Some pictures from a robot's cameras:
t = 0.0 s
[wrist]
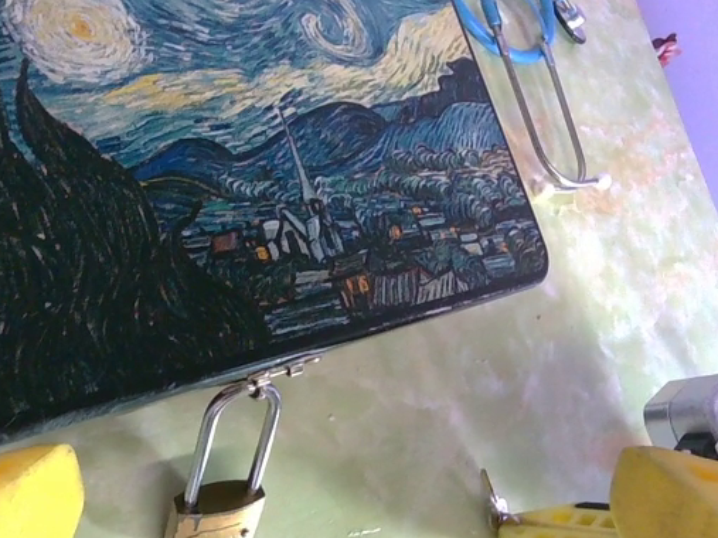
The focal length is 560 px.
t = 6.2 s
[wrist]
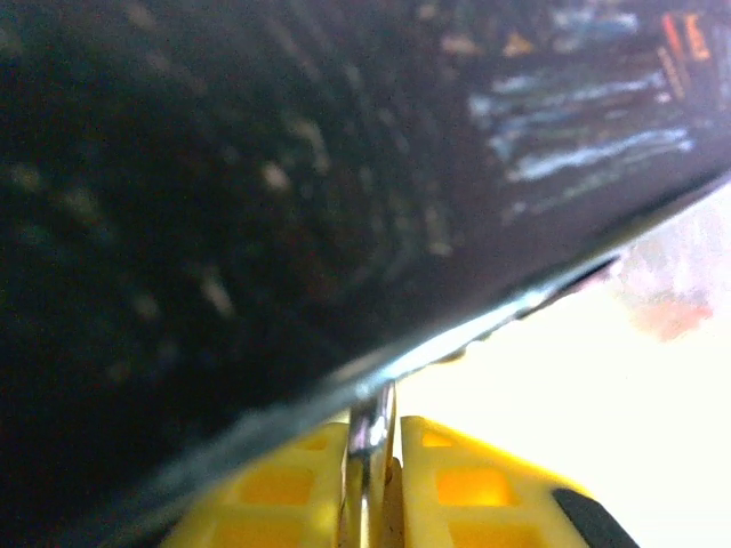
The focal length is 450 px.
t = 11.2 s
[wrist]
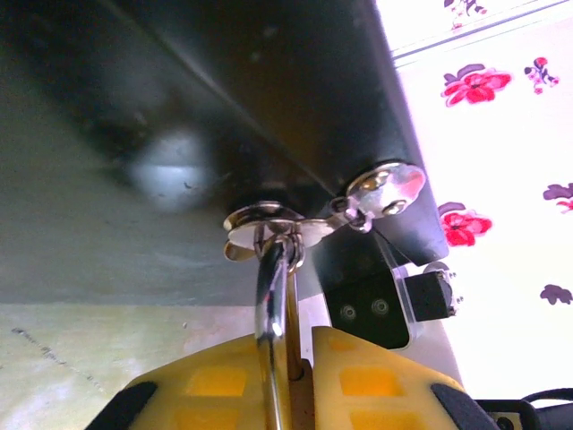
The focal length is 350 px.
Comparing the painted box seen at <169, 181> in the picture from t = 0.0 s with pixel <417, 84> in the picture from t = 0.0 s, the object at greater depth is pixel <417, 84> in the picture from t = 0.0 s.
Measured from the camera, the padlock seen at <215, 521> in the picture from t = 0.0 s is 18 cm away.
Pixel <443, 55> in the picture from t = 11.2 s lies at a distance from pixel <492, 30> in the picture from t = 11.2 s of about 9 cm.
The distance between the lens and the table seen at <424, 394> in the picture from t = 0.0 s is 27 cm.
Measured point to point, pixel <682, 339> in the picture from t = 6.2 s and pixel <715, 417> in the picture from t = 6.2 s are 4 cm apart.
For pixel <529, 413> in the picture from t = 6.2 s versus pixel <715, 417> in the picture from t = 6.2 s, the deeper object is pixel <715, 417> in the picture from t = 6.2 s.
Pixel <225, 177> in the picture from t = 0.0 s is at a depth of 14 cm.
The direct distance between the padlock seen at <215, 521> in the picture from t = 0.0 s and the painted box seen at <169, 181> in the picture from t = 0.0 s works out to 11 cm.
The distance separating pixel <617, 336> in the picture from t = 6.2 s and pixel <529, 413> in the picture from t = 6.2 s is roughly 6 cm.
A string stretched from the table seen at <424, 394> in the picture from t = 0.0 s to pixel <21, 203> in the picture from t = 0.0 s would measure 21 cm.
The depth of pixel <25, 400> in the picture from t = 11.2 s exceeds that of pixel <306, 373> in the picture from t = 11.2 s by 3 cm.
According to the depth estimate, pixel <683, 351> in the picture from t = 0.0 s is 44 cm from the camera.
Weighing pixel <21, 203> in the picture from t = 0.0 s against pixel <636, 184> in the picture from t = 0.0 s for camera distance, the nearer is pixel <21, 203> in the picture from t = 0.0 s.
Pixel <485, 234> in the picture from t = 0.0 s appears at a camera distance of 20 cm.
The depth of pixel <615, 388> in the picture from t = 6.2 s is 17 cm.
